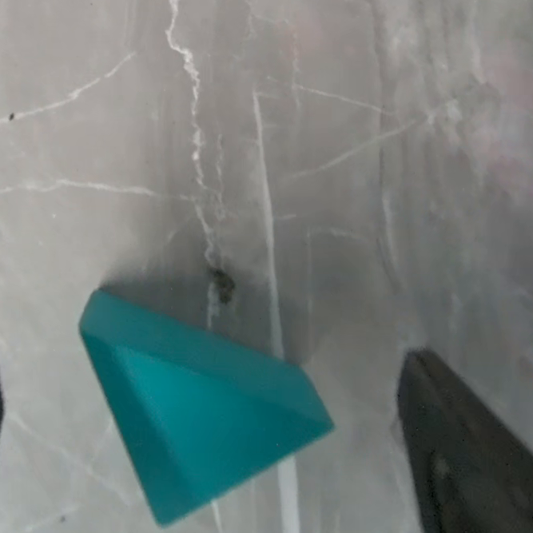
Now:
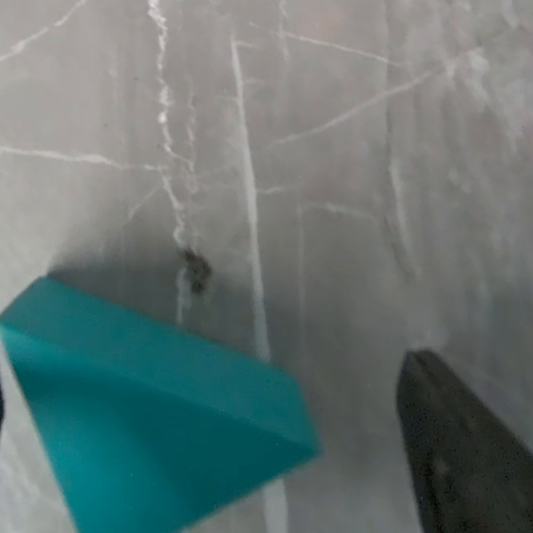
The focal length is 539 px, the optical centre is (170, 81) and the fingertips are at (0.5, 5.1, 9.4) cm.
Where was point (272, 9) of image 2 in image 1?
[287, 66]
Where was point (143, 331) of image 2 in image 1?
[182, 334]
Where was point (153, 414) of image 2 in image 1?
[202, 402]
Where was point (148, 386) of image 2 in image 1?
[198, 380]
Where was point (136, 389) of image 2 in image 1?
[188, 383]
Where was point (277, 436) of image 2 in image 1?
[300, 415]
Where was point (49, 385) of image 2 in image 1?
[116, 377]
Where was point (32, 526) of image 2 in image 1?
[86, 500]
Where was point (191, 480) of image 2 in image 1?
[231, 455]
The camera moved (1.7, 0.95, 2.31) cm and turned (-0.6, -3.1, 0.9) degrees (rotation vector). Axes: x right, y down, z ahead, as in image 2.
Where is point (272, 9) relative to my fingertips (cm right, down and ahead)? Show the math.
In image 1: (287, 66)
Lens distortion: small, but non-square pixels can throw off triangulation
Estimated depth ≈ 12.6 cm
Right of the camera = (x − centre x) × depth / focal length = (272 − 170) × 12.6 / 539 = 2.4 cm
Down from the camera = (y − centre y) × depth / focal length = (9 − 81) × 12.6 / 539 = -1.7 cm
Offset = (right, down, depth) − fingertips = (2.4, -1.7, 12.6) − (0.5, 5.1, 9.4) = (1.9, -6.8, 3.2) cm
Between the fingers? no
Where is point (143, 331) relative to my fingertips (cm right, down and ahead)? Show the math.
In image 1: (182, 334)
Lens distortion: small
Without the rotation = (182, 334) rotated by (0.6, 3.1, -0.9) degrees = (215, 327)
Shift in x = 215 − 143 = 72 px
Pixels from centre = 215 − 170 = 45 px
Depth = (focal length × move right − pixels from centre × move ahead) / shift = (539 × 1.7 − 45 × 2.31) / 72 = (916.3 − 103.95) / 72 = 812.35 / 72 = 11.3 cm
Right of the camera ≈ -0.6 cm
Down from the camera ≈ 4.9 cm
Offset = (right, down, depth) − fingertips = (-0.6, 4.9, 11.3) − (0.5, 5.1, 9.4) = (-1.1, -0.2, 1.9) cm
Between the fingers? no
